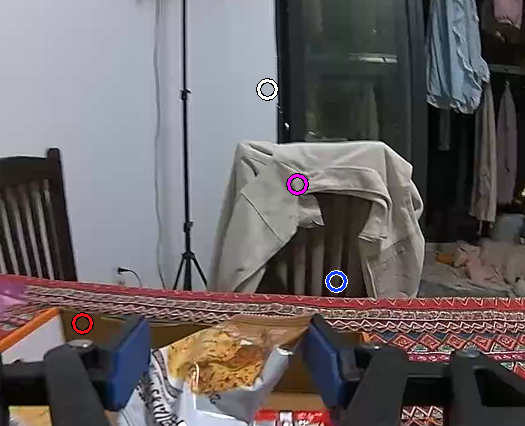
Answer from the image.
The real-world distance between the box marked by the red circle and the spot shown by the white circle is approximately 5.2ft.
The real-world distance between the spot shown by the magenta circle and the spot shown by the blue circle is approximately 1.0ft.
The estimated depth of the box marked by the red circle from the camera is 1.4ft.
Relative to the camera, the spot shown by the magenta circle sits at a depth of 3.9ft.
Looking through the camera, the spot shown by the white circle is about 6.2ft away.
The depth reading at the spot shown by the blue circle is 4.0ft.
